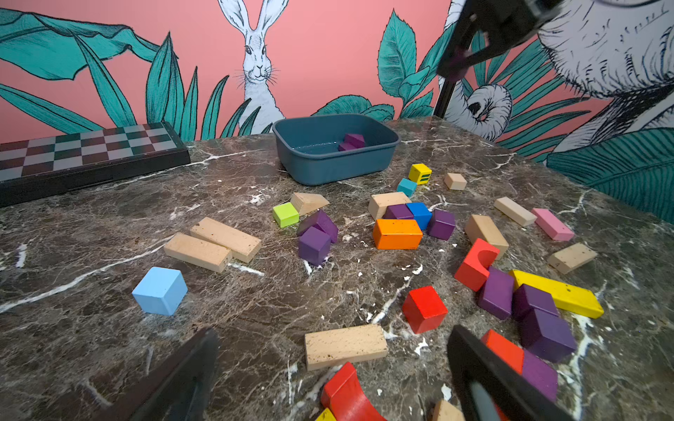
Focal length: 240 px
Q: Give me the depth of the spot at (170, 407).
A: ~2.8 in
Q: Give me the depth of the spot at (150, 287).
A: ~8.6 in
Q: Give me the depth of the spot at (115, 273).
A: ~10.2 in
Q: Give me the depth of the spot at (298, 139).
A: ~21.2 in
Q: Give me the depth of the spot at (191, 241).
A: ~11.1 in
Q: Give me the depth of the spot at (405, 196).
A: ~15.4 in
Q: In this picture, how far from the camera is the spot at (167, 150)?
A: ~16.1 in
